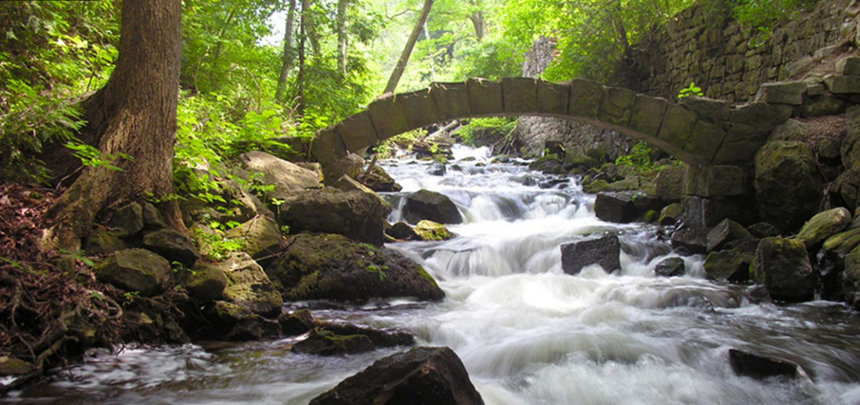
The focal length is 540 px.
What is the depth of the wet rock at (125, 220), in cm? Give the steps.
Opposite edges: (107, 223), (144, 223)
True size ≈ 30.5 cm
Size in pixels = 144 - 107 = 37 px
Distance = focal length · true size / size in pixels = 540 · 30.5 / 37 = 445.1 cm
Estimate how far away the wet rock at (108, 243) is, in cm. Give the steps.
Opposite edges: (82, 245), (127, 245)
True size ≈ 35.0 cm
Size in pixels = 127 - 82 = 45 px
Distance = focal length · true size / size in pixels = 540 · 35.0 / 45 = 420.0 cm
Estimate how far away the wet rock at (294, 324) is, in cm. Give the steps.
Opposite edges: (280, 327), (313, 317)
True size ≈ 30.0 cm
Size in pixels = √((313 - 280)² + (327 - 317)²) = 34 px
Distance = focal length · true size / size in pixels = 540 · 30.0 / 34 = 476.5 cm
